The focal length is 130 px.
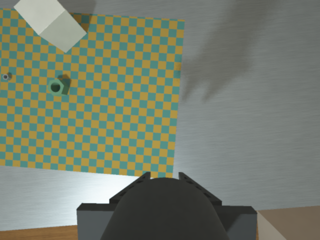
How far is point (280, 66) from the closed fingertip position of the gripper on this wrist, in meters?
0.269

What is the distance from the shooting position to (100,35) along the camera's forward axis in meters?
0.228

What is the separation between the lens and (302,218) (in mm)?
924

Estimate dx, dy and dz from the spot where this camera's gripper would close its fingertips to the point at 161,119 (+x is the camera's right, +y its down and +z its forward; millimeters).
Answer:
(-3, -57, 97)

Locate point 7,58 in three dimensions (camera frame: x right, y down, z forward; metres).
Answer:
(-0.274, -0.111, 0.232)

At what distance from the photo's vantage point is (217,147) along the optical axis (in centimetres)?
23.1

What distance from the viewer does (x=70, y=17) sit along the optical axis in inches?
7.46

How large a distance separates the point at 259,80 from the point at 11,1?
460 millimetres

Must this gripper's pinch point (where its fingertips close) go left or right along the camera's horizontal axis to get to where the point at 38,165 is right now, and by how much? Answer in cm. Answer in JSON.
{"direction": "left", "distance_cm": 22.7}

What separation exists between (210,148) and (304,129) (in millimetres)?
167

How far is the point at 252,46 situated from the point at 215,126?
15.2 cm

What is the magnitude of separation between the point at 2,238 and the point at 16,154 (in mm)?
1656

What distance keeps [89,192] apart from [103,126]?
124 millimetres

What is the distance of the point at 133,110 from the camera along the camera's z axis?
0.231m

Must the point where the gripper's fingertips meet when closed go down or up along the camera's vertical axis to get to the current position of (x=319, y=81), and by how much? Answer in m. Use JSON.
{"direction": "up", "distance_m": 0.123}

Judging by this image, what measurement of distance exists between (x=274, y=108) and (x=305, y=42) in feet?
0.408

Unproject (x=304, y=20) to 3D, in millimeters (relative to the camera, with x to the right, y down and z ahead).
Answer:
(249, -171, 222)

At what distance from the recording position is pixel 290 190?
0.759ft

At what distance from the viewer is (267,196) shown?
0.762 ft

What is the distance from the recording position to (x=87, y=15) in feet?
0.746

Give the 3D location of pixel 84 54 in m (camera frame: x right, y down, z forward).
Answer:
(-0.134, -0.116, 0.230)

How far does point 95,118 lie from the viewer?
0.233m
